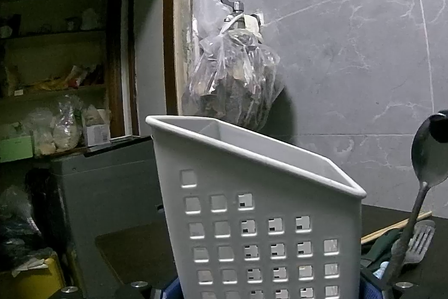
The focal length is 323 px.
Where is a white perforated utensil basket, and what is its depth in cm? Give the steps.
Location: (269, 241)
Edge pixels: (170, 239), (359, 239)
Size in the image = 359 − 170 = 189 px
Actual size ≈ 6.5 cm
Distance = focal length × actual size ÷ size in the image = 323 × 6.5 ÷ 189 = 11.1 cm
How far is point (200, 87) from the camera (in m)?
0.60
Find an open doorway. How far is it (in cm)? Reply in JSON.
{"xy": [55, 91], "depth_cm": 153.3}
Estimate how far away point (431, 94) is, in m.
0.49
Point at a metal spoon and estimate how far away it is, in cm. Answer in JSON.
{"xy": [434, 164], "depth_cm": 22.1}
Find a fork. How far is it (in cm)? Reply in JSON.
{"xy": [419, 243], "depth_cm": 38.5}
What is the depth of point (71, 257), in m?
1.13
